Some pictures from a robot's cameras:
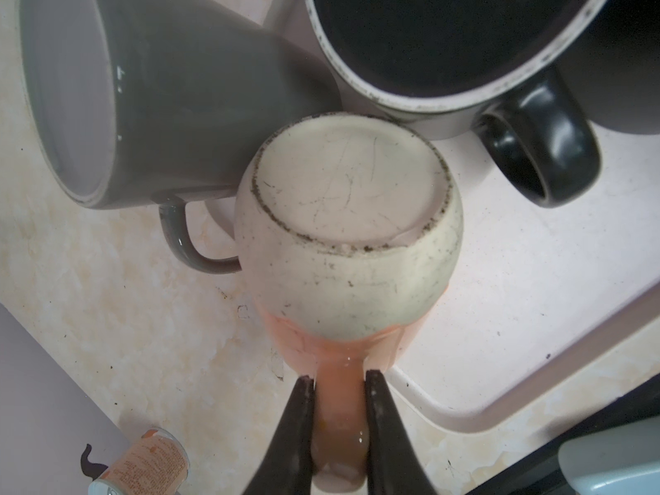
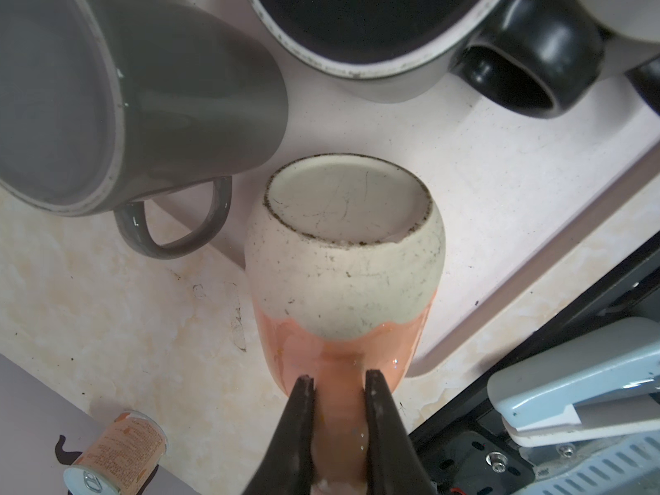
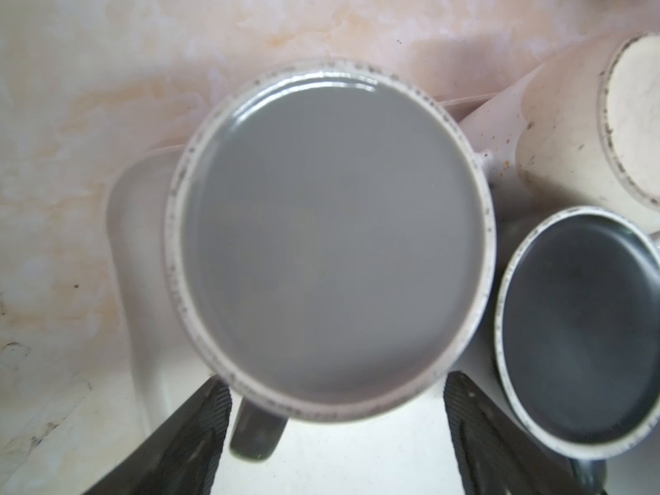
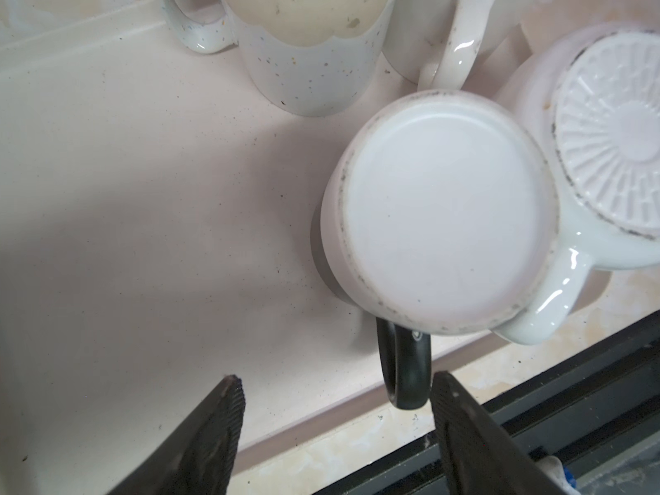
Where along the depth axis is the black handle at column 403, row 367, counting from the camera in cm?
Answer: approx. 11.7 cm
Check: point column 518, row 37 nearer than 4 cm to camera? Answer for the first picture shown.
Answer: no
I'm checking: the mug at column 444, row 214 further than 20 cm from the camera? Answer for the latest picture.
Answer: no
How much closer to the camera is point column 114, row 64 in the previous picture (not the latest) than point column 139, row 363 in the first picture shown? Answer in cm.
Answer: 17.2 cm
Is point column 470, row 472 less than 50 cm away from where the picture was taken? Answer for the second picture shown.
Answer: yes
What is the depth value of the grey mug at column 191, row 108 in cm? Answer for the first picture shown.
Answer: approx. 8.9 cm
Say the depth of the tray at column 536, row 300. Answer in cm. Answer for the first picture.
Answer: approx. 16.5 cm
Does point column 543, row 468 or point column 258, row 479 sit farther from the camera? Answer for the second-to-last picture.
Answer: point column 258, row 479
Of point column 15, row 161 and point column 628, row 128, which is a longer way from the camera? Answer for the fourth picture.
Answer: point column 15, row 161
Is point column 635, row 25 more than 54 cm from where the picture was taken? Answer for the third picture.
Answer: no
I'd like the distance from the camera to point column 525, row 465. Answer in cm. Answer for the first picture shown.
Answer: approx. 19.8 cm
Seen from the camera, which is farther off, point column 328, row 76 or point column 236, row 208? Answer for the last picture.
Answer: point column 236, row 208
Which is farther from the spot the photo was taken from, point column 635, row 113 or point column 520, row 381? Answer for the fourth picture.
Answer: point column 520, row 381
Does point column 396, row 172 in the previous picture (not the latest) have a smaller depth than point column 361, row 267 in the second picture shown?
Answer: yes
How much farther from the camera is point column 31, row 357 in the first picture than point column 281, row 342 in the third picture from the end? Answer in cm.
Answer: 33.0 cm
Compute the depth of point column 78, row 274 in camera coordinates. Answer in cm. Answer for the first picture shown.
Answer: approx. 32.8 cm
